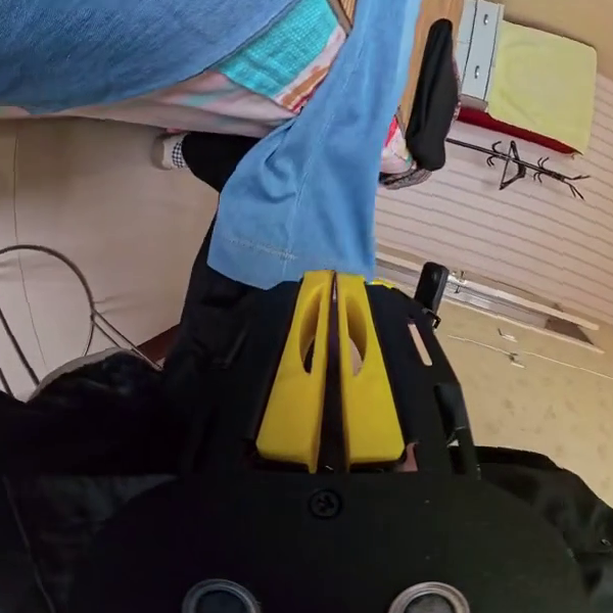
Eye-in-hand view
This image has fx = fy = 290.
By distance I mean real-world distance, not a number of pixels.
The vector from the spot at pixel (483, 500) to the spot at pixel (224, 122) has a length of 36 centimeters.
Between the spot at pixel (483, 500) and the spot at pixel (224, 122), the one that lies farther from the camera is the spot at pixel (224, 122).
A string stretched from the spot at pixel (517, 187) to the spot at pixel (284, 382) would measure 274 centimeters.
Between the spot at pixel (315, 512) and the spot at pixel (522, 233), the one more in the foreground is the spot at pixel (315, 512).
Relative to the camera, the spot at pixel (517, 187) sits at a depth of 190 centimeters.
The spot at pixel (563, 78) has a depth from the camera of 114 centimeters.
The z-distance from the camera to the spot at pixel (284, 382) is 8 centimeters.
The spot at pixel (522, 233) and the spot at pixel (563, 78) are 138 centimeters apart.
